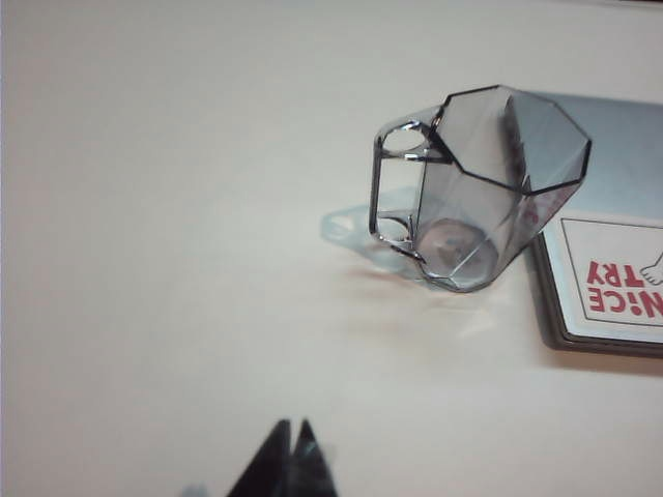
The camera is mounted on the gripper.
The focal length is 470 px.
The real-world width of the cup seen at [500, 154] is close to 12 centimetres.
